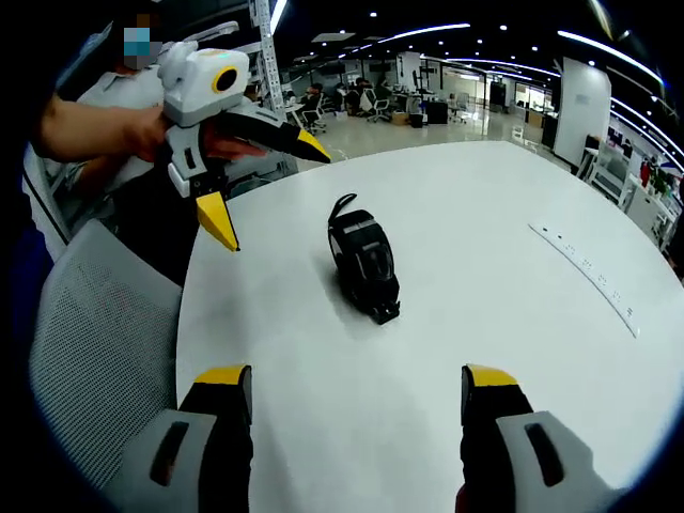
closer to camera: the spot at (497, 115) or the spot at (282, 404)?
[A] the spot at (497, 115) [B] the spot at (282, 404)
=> B
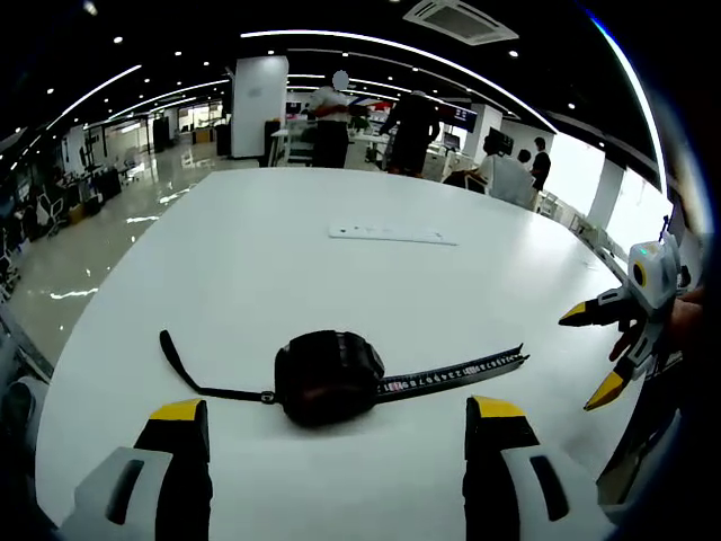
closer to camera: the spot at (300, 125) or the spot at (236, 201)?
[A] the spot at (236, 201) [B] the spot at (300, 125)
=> A
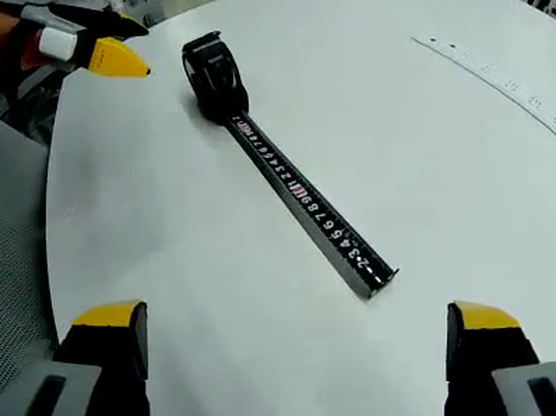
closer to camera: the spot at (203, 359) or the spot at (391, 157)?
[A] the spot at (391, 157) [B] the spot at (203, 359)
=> B
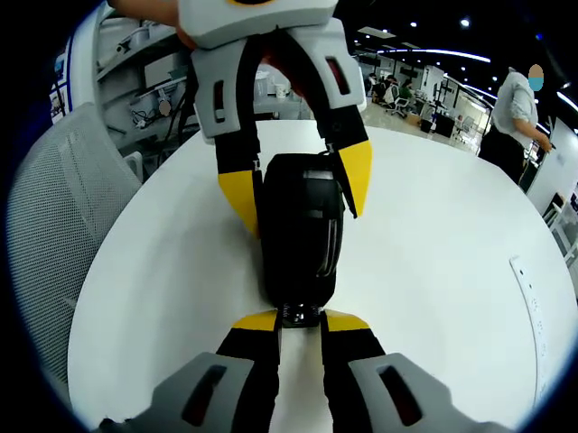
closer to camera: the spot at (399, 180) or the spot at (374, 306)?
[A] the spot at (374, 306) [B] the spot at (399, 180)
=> A
